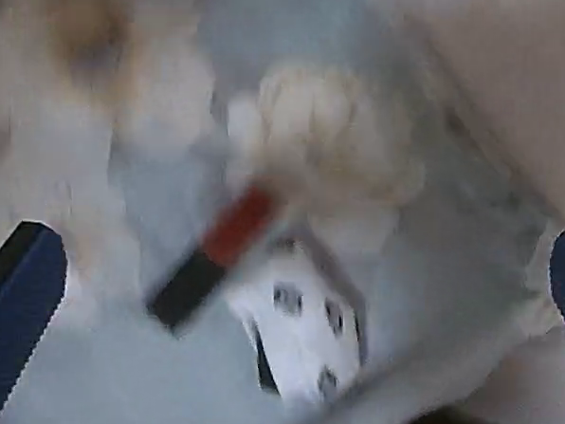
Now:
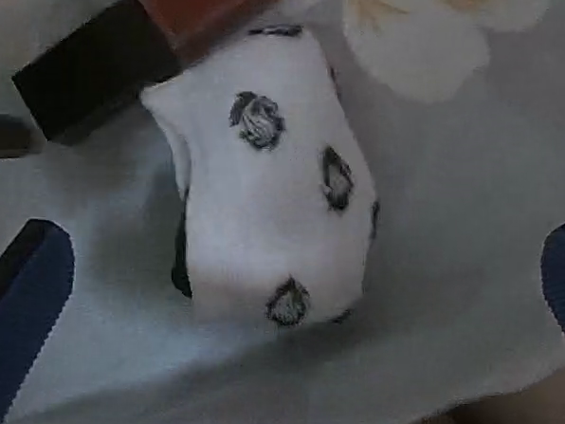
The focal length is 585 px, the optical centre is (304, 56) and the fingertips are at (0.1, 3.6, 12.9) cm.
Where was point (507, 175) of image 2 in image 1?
[422, 278]
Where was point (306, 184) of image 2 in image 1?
[320, 320]
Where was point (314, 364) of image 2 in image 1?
[346, 410]
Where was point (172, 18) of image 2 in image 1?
[221, 254]
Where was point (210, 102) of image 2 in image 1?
[260, 295]
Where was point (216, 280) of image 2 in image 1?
[289, 382]
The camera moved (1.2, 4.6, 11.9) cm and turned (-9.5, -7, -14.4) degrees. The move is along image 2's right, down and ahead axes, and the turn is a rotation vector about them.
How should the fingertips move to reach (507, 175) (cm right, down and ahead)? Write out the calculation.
Same point in image 1: (422, 278)
Lens distortion: too large to triangulate
Estimated depth ≈ 15.1 cm
Right of the camera ≈ 5.6 cm
Down from the camera ≈ 3.3 cm
Offset = (right, down, depth) − fingertips = (5.6, 3.3, 15.1) − (0.1, 3.6, 12.9) = (5.5, -0.3, 2.2) cm
Would closing now pinch that exact spot? no
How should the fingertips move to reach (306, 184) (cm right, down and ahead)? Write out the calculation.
Same point in image 1: (320, 320)
Lens distortion: too large to triangulate
Estimated depth ≈ 13.2 cm
Right of the camera = (x − centre x) × depth ÷ focal length = (306 − 304) × 13.2 ÷ 585 = 0.0 cm
Down from the camera = (y − centre y) × depth ÷ focal length = (184 − 56) × 13.2 ÷ 585 = 2.9 cm
Offset = (right, down, depth) − fingertips = (0.0, 2.9, 13.2) − (0.1, 3.6, 12.9) = (-0.1, -0.7, 0.3) cm
Would closing now pinch that exact spot? yes
